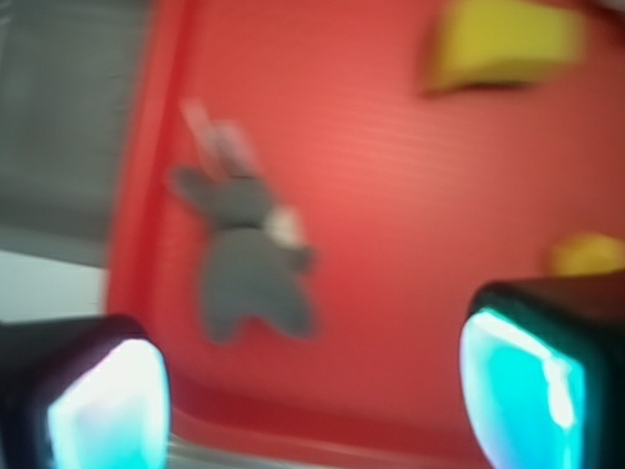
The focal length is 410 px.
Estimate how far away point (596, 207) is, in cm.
22.3
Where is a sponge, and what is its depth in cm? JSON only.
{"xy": [498, 36], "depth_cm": 20.0}
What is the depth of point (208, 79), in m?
0.22
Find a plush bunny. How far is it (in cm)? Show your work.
Location: (255, 261)
Edges: (222, 130), (266, 321)
Span in pixels = √((266 − 222)² + (321 − 130)²) = 196 px
Actual span ≈ 10.1 cm
Distance from the camera = focal length × actual span ÷ span in pixels = 410 × 10.1 ÷ 196 = 21.1 cm
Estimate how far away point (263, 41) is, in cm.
21.8
